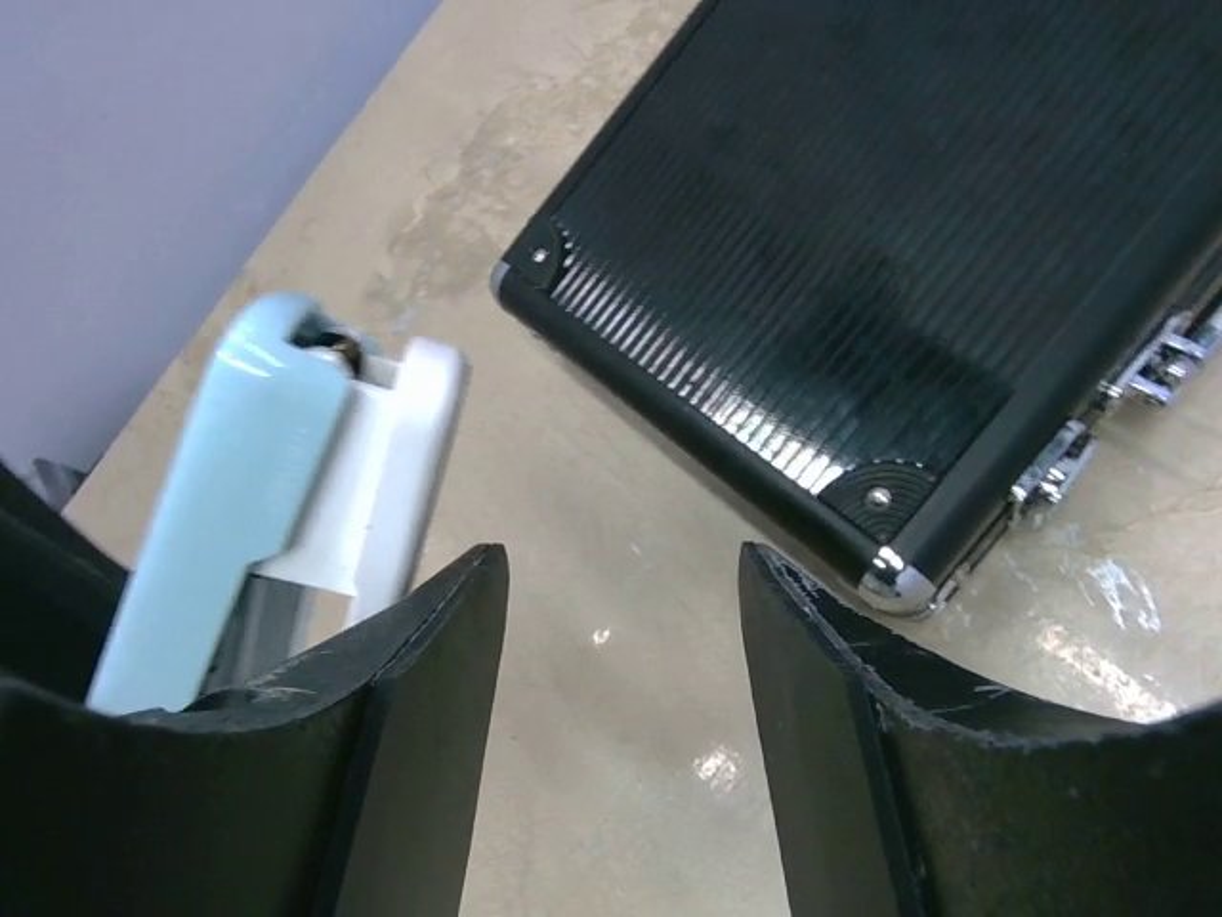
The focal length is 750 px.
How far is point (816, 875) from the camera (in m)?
0.090
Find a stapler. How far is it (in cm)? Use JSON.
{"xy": [302, 478], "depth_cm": 11.4}
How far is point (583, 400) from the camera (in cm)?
33.7
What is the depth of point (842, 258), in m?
0.235
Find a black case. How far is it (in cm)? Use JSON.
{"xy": [863, 247], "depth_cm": 23.3}
